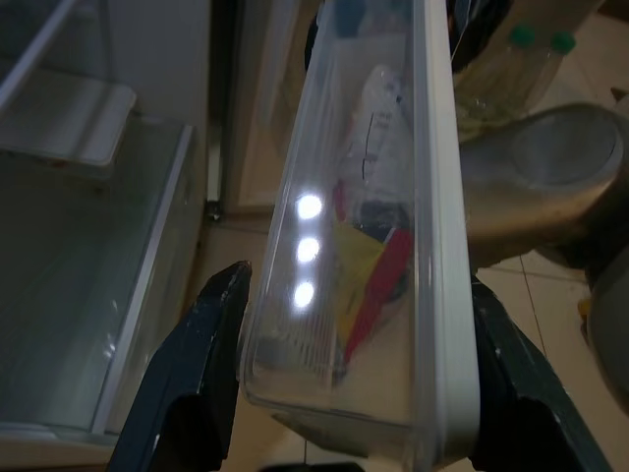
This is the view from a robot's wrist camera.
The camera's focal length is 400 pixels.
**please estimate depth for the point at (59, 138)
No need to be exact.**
51cm

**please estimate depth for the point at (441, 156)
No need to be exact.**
9cm

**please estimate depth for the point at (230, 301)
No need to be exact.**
9cm

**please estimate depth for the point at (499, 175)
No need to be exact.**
24cm

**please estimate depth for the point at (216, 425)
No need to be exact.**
7cm

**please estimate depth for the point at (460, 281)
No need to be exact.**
7cm

